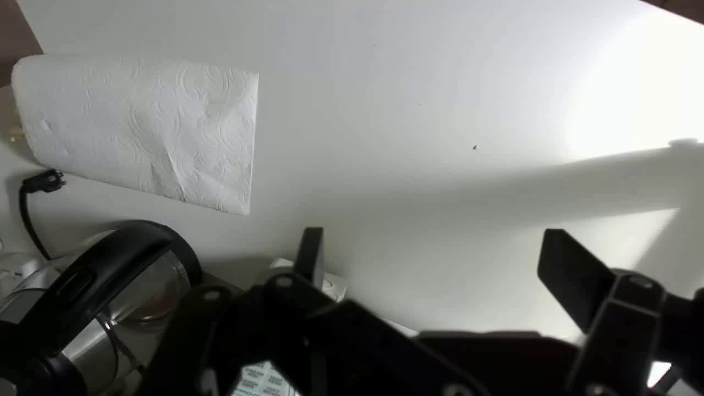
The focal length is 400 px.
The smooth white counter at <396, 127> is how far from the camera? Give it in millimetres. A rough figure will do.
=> Approximately 452 mm.
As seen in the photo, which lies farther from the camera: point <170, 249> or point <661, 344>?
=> That's point <170, 249>.
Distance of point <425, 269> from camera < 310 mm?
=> nope
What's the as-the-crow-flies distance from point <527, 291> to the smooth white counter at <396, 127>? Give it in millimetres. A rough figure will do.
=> I'd say 268 mm.
